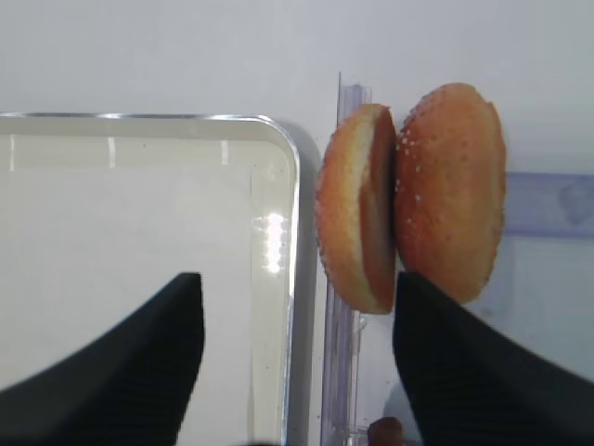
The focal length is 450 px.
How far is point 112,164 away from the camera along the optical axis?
29.2 cm

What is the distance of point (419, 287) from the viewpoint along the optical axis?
10.6 cm

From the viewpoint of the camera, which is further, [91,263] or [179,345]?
[91,263]

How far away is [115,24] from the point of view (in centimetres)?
29.5

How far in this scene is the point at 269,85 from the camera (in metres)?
0.273

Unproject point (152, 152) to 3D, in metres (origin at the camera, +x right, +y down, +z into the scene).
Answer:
(-0.093, -0.035, 0.286)

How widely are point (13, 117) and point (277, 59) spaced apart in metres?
0.170

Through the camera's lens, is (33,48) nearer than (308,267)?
No

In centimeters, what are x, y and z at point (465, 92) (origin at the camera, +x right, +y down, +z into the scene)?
(6.3, -4.5, 17.4)

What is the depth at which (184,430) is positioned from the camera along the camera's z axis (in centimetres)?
27.7

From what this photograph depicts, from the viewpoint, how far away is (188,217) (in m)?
0.280

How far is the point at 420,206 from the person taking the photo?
16.8 centimetres

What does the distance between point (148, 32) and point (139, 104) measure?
0.150 feet

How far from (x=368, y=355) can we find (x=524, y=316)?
8.5 centimetres

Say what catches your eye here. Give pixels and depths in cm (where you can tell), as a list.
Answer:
- clear rack [338, 372]
- tray [278, 278]: 26.7 cm

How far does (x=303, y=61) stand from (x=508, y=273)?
165 mm

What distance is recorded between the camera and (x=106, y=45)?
11.67 inches

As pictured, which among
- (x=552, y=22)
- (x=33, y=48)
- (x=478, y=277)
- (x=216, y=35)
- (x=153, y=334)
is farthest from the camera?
(x=33, y=48)
